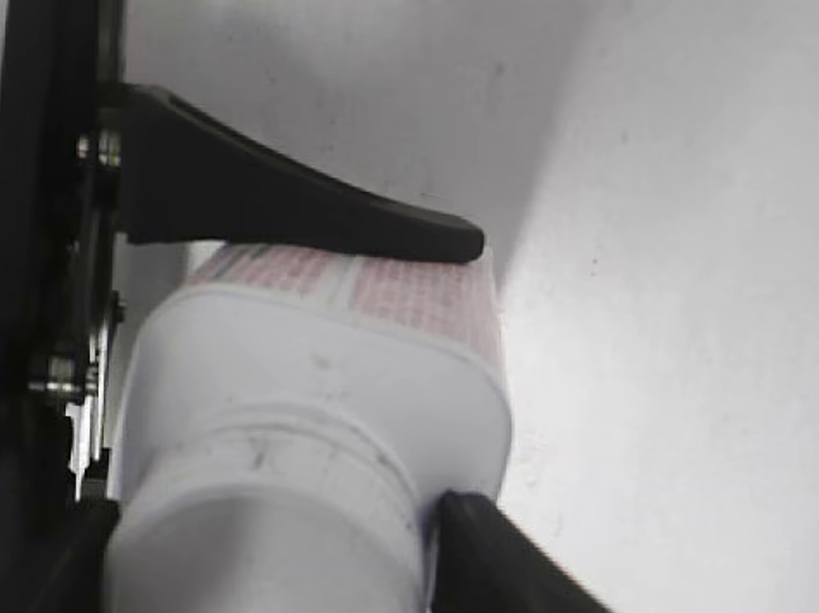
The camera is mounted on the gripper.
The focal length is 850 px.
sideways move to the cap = 0.3 centimeters to the left
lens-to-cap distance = 9.5 centimeters
